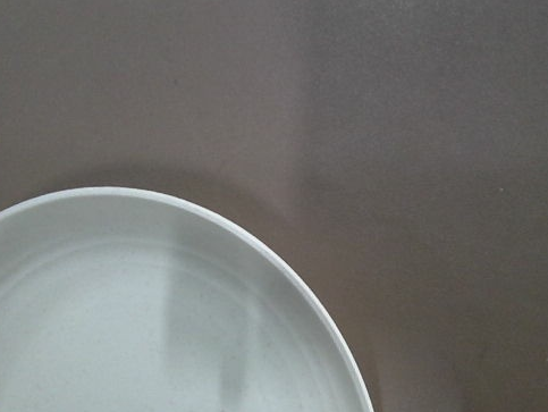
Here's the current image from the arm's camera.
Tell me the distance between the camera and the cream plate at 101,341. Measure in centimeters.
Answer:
21.1cm
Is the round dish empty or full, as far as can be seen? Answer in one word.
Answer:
Empty
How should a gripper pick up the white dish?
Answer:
Pinch it gently by the rim
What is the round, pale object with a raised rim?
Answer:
A white plate or shallow bowl
